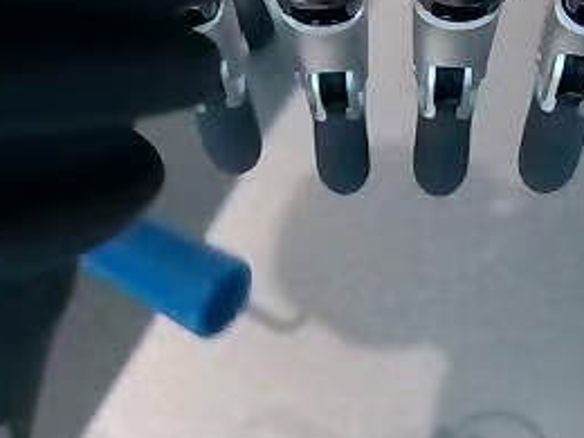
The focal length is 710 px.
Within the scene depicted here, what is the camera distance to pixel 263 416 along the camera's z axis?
0.596 m

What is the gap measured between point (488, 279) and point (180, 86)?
52.8cm

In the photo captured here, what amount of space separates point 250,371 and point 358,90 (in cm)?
47.5

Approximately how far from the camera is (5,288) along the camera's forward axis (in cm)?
8.3

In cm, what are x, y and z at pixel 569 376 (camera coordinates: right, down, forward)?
(21.4, 12.0, 51.9)

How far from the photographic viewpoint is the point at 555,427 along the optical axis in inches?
19.96

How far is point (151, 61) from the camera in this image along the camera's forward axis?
0.239 feet

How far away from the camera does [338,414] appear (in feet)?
1.888

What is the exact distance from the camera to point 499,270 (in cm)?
57.0

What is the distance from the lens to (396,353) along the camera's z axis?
1.902 ft

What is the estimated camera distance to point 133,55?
0.071 meters

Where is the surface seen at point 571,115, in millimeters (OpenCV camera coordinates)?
(63, -23, 160)

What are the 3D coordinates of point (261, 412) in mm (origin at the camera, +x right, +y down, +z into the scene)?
(-27, 166, 599)

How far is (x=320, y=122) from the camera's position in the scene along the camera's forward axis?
18.2 cm
